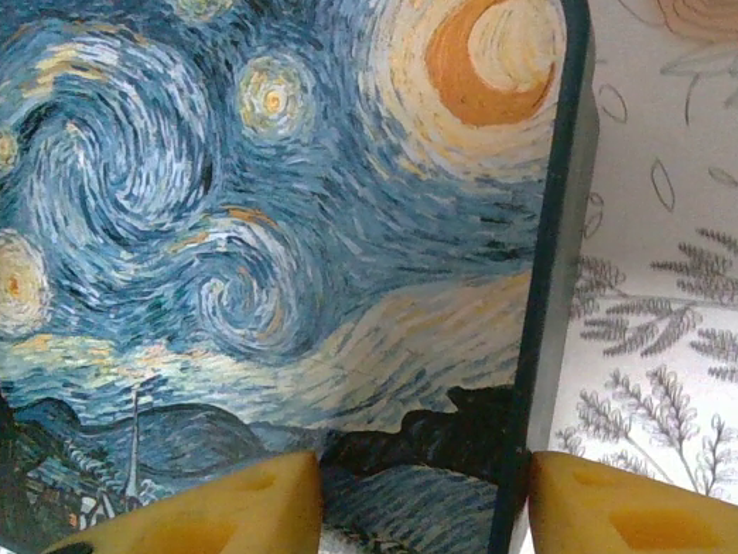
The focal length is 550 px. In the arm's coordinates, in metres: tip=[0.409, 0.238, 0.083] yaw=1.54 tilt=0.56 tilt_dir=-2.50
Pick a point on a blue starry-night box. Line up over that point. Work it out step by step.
Blue starry-night box: pixel (277, 180)
Going straight down, the gripper lands at: (425, 481)
Offset right in the image: about -0.021 m
Offset up in the image: about 0.050 m
Image right, in the arm's axes = (cos(yaw), sin(yaw)) = (cos(1.54), sin(1.54)) = (0.031, 1.000)
Image up, in the arm's axes = (-sin(yaw), cos(yaw)) = (-1.000, 0.031)
Move = offset right * image right + offset up * image up = -0.021 * (0.031, 1.000) + 0.050 * (-1.000, 0.031) = (-0.051, -0.019) m
Target = tip + move = (0.409, 0.238) + (-0.051, -0.019) = (0.358, 0.219) m
Length of the move = sqrt((-0.051)^2 + (-0.019)^2) = 0.054 m
Lined up before moving (within 0.02 m)? 0.054 >= 0.02, so no
